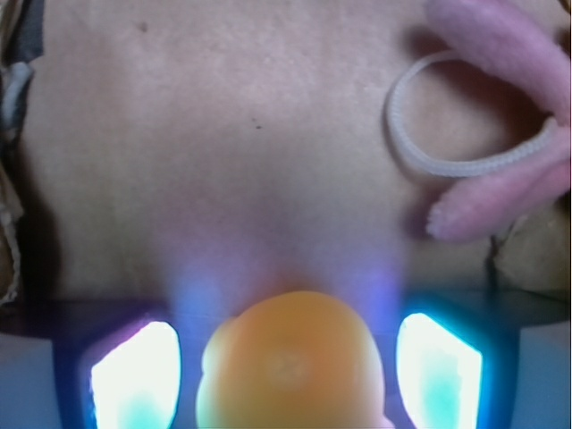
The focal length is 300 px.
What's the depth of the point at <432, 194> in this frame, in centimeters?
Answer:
The camera is 7.0 cm from the point at <432, 194>.
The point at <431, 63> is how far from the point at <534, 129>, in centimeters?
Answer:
They're about 3.1 cm apart.
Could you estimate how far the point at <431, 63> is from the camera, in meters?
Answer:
Somewhere near 0.064 m.
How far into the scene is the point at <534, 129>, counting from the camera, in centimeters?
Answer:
It's 6.5 cm away.
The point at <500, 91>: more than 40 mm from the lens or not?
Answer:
yes
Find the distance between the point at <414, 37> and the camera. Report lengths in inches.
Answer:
That's 2.5 in.
